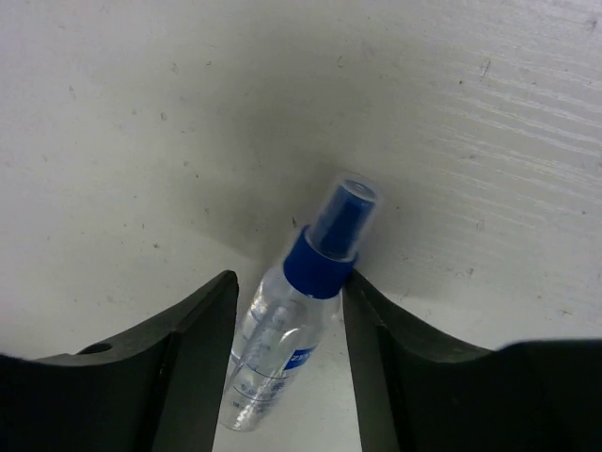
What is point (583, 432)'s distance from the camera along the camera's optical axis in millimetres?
29

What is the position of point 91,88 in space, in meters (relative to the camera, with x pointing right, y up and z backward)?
(-0.085, 0.056, -0.147)

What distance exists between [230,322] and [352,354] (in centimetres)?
4.4

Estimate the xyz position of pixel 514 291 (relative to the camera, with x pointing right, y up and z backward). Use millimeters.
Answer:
(76, -22, -131)

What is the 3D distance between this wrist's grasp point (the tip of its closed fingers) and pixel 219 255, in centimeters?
3.7

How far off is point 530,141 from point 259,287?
10.9cm

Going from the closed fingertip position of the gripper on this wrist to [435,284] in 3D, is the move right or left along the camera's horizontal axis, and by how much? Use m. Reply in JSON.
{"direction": "right", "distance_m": 0.055}

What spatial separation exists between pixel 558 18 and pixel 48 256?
244 mm

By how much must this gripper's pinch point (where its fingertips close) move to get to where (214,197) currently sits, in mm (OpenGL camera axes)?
(-31, 32, -3)

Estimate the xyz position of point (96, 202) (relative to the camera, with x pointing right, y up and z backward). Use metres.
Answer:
(-0.098, 0.012, -0.175)

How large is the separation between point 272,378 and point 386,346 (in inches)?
3.76

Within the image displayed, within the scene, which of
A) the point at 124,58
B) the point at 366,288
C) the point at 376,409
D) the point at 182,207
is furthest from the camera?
the point at 182,207

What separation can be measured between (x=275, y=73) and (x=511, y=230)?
0.094 m

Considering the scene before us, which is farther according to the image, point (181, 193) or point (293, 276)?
point (181, 193)

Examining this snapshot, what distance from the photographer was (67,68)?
5.77 inches

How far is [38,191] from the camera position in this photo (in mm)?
183

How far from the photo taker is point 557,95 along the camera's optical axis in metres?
0.102

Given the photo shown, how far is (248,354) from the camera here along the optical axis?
0.154 m

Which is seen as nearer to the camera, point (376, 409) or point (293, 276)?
point (376, 409)

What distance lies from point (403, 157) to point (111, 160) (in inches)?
4.83

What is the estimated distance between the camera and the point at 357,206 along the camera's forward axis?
126 millimetres

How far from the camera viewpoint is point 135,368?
0.059m

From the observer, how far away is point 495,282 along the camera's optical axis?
13.2 cm

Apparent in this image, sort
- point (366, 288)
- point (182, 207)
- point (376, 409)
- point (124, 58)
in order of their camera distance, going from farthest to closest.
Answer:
point (182, 207), point (124, 58), point (366, 288), point (376, 409)

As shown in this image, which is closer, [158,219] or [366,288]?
[366,288]

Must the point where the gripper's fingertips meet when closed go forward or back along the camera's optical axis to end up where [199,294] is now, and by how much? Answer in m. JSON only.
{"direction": "back", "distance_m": 0.035}

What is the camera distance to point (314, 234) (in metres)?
0.134
